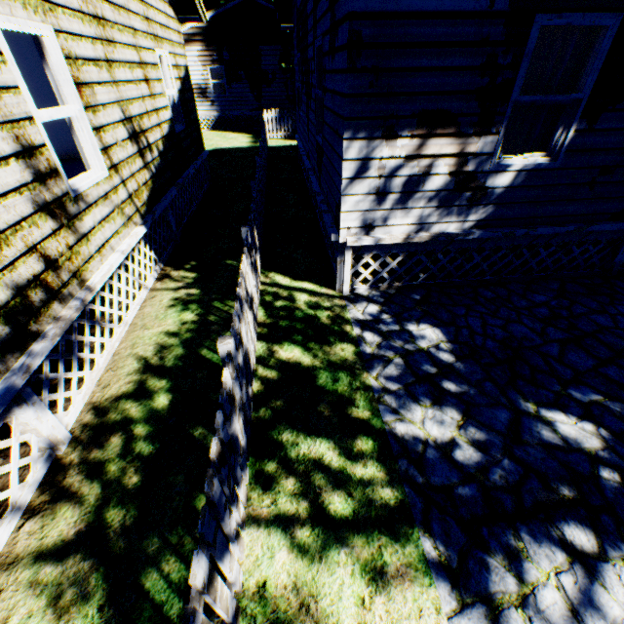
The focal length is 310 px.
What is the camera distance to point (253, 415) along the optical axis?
3.57 meters

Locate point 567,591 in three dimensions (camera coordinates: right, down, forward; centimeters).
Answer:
(190, 208, 232)

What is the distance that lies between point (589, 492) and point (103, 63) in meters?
7.92

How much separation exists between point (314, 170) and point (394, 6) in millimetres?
4398

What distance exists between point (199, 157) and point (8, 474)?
9118 mm

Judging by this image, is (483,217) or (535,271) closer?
(483,217)

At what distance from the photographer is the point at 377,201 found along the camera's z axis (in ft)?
14.8

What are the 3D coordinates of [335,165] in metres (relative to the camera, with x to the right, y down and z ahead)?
(0.36, -2.19, 4.66)

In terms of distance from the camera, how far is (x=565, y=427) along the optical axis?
3377mm

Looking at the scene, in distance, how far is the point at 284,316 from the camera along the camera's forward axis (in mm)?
5016

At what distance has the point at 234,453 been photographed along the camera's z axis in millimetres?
2410

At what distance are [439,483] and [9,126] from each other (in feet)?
17.1

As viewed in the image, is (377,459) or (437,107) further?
(437,107)

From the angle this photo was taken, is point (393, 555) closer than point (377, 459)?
Yes

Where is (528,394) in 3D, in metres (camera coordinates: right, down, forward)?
(2.59, 0.98, 3.73)

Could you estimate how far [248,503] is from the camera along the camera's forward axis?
2838 mm

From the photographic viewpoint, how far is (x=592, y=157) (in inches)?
175

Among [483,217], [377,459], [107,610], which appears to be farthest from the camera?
[483,217]

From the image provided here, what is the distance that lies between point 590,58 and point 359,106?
296 centimetres

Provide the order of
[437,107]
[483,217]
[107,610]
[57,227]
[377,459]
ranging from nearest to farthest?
[107,610] < [377,459] < [57,227] < [437,107] < [483,217]

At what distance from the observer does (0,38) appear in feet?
9.36

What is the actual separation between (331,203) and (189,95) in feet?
23.1

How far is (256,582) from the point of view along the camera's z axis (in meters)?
2.40
